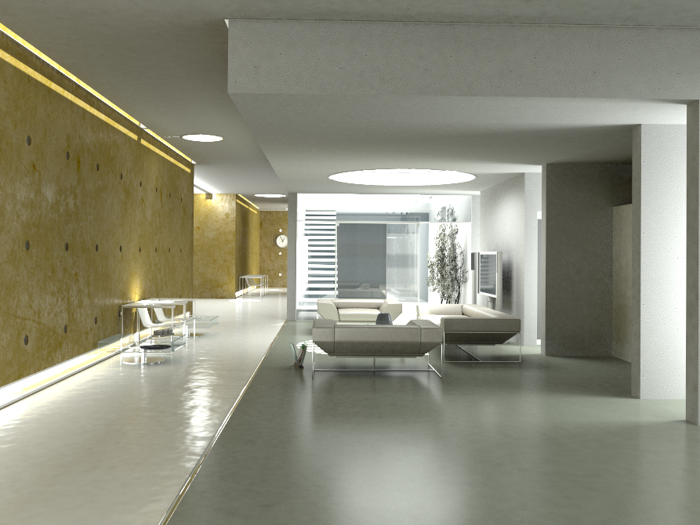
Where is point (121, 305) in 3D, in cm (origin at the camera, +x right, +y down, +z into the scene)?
(-318, 60, 964)

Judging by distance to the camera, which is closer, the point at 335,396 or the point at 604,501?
the point at 604,501

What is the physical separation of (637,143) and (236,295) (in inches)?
667

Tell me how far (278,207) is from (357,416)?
2219 cm

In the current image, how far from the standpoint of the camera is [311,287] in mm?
14702

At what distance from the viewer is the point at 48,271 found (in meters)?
7.09

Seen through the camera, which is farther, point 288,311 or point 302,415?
point 288,311

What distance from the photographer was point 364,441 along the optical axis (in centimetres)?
519

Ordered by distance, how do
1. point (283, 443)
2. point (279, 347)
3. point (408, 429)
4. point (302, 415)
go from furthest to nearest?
1. point (279, 347)
2. point (302, 415)
3. point (408, 429)
4. point (283, 443)

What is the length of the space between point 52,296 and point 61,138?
66.6 inches

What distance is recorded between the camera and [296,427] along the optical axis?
5588 millimetres

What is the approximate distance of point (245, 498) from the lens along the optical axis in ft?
12.9

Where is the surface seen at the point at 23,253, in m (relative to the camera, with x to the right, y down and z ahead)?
(-3.07, -0.08, 6.50)

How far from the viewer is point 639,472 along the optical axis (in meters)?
4.52

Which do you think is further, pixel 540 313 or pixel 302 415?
pixel 540 313

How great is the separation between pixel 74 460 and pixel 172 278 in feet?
27.7

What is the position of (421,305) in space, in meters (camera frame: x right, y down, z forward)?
(1.19, 0.72, 11.62)

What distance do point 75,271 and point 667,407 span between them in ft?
20.8

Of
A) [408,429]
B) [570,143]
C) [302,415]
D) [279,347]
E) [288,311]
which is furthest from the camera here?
[288,311]

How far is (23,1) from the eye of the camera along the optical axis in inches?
207

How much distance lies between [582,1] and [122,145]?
21.7 ft

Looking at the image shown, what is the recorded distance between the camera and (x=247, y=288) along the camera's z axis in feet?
83.7

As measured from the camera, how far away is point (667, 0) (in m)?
5.16
